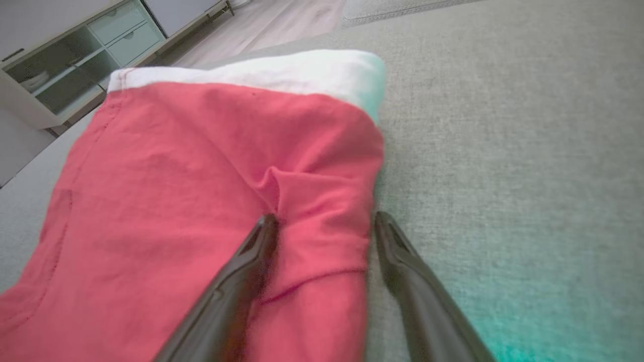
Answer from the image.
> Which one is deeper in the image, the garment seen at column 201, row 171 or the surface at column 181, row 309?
garment seen at column 201, row 171
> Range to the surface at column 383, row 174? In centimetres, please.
11.0
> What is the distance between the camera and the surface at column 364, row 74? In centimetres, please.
9.8
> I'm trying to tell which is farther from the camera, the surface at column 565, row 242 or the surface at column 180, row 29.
surface at column 180, row 29
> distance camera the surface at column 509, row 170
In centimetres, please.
9.4
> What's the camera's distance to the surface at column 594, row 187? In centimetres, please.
8.1
